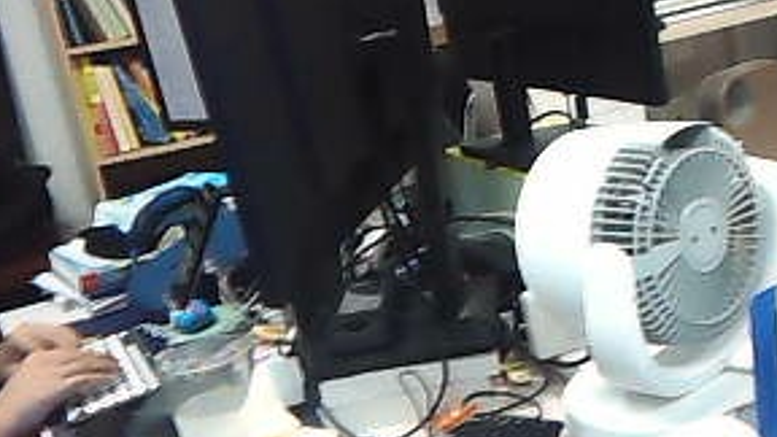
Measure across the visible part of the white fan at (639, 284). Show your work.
True size ≈ 23.4 cm
Edges: (523, 299), (775, 267)
Size in the image = √((775 - 523)² + (299 - 267)²) = 254 px
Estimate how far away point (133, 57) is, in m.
2.859
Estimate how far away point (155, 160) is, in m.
2.886
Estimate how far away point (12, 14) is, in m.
2.927
